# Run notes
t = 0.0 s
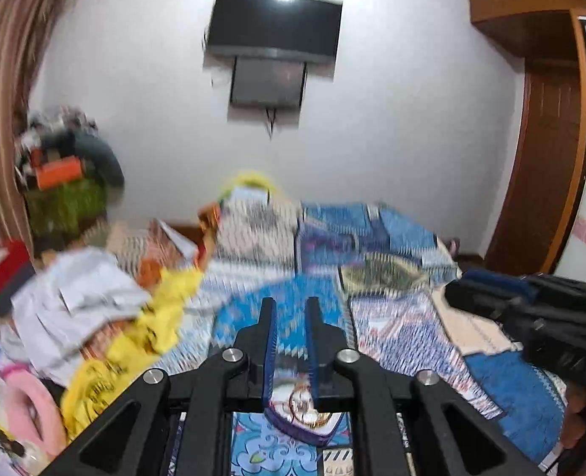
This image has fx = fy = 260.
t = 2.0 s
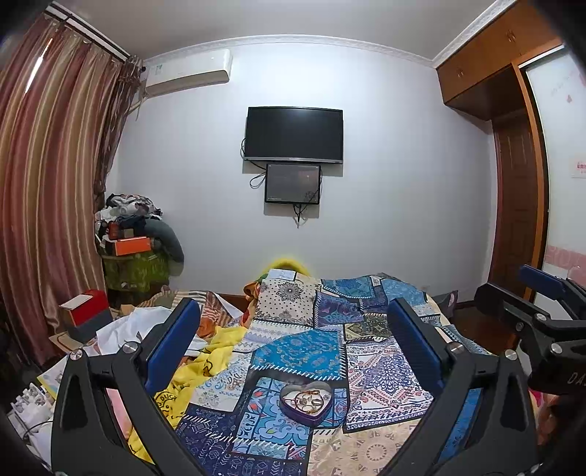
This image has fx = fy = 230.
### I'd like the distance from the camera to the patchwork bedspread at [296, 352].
51.5 centimeters

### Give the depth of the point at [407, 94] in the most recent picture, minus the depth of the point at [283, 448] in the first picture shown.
133.6 centimeters

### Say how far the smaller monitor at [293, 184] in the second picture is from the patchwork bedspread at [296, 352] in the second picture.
127.1 centimeters

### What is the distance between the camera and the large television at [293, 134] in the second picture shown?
155.7 centimeters

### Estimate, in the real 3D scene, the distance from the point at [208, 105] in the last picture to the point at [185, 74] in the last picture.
40.1 centimeters

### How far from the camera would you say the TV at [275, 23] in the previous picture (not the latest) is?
108.0 centimeters

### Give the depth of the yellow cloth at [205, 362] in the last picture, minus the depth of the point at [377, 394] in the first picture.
46.0 centimeters

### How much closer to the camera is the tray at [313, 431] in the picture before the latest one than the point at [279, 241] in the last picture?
151.2 centimeters

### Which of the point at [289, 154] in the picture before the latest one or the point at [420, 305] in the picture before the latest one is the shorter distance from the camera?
The point at [420, 305] in the picture before the latest one

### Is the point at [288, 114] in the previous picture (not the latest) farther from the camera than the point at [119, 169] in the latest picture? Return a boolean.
False

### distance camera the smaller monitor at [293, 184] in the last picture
159.8 centimeters

